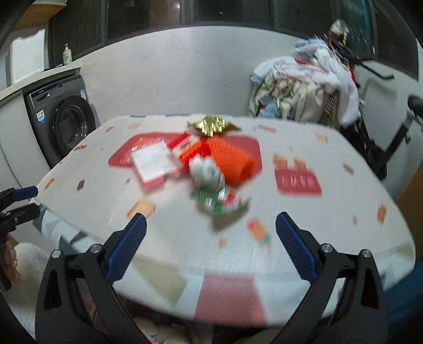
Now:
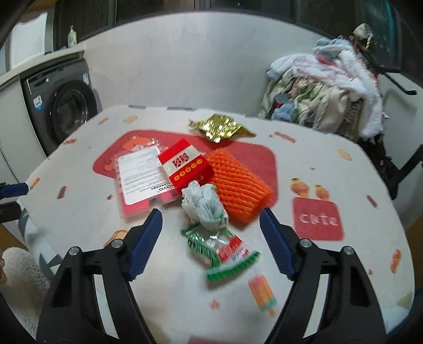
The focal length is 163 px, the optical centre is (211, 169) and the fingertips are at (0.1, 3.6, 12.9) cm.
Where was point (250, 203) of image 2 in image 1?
[239, 170]
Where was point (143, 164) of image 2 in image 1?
[154, 155]
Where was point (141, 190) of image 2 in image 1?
[156, 171]
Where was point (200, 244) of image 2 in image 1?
[205, 197]
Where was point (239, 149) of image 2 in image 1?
[228, 139]
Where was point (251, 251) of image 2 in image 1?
[244, 199]
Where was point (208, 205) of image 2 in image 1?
[209, 169]
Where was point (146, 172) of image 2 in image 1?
[157, 159]
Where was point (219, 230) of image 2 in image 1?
[219, 190]
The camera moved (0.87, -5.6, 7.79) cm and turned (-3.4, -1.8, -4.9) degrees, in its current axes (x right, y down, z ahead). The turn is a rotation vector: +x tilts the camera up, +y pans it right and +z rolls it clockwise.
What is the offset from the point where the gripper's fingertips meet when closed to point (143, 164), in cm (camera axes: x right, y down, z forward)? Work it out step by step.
In image 1: (154, 155)
Lens distortion: too large to triangulate
Depth by eye: about 27.9 cm
Right of the camera: about -12.3 cm
Down from the camera: about -0.8 cm
From the fingertips = (right, down, depth) - fingertips = (-12.3, -0.8, 27.9) - (0.1, 3.6, 12.9) = (-12.4, -4.4, 15.0) cm
Between the fingers? no
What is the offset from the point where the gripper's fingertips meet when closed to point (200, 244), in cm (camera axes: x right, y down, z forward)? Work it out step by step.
In image 1: (205, 197)
Lens distortion: too large to triangulate
Depth by eye: about 16.4 cm
Right of the camera: about -1.2 cm
Down from the camera: about 8.1 cm
From the fingertips = (right, down, depth) - fingertips = (-1.2, 8.1, 16.4) - (0.1, 3.6, 12.9) = (-1.3, 4.5, 3.5) cm
Between the fingers? no
